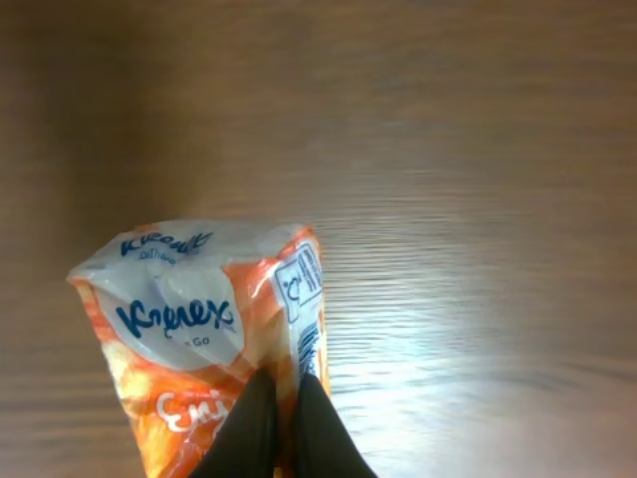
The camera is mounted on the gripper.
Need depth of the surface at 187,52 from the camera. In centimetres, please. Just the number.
13.2
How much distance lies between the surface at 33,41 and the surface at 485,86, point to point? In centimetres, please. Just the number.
15.0
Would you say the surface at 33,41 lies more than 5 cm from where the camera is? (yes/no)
yes
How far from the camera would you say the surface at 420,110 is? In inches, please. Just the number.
6.2
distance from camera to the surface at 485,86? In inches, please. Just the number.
6.3
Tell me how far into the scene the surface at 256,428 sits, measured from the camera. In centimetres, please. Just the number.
6.8
